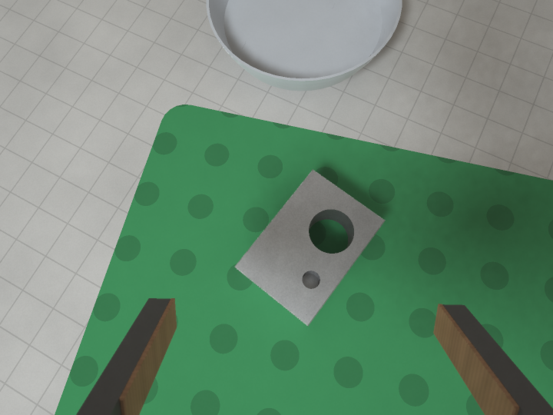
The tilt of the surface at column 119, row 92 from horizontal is 0 deg.
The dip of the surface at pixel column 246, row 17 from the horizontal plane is 0 deg.
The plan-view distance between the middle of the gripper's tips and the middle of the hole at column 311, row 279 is 1.8 centimetres.
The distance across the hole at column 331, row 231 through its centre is 2.3 centimetres.
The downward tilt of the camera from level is 74 deg.
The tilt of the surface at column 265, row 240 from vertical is 90 deg.
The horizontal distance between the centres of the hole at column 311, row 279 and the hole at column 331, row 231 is 2.7 centimetres.
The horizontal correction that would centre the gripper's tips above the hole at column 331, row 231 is 4.4 centimetres.
